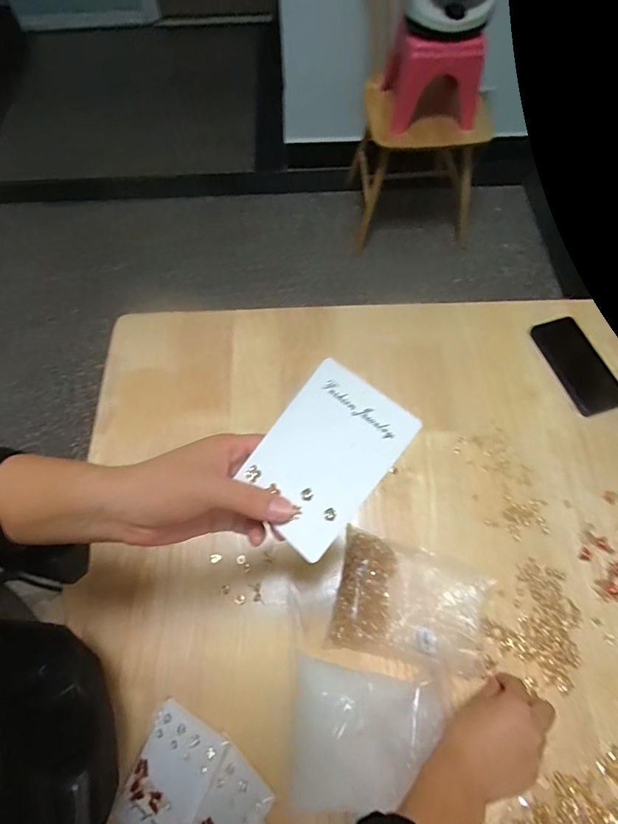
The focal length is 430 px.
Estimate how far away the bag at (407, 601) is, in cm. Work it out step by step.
Opposite edges: (338, 585), (481, 622)
Real size ~ 16.8 cm
Size in the image = sqrt((481 - 338)**2 + (622 - 585)**2) = 148 px
Depth = focal length * real size / size in the image = 430 * 16.8 / 148 = 48.8 cm
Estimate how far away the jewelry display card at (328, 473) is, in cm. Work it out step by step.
Opposite edges: (380, 391), (275, 531)
Real size ~ 11.1 cm
Size in the image = sqrt((380 - 275)**2 + (531 - 391)**2) = 175 px
Depth = focal length * real size / size in the image = 430 * 11.1 / 175 = 27.3 cm
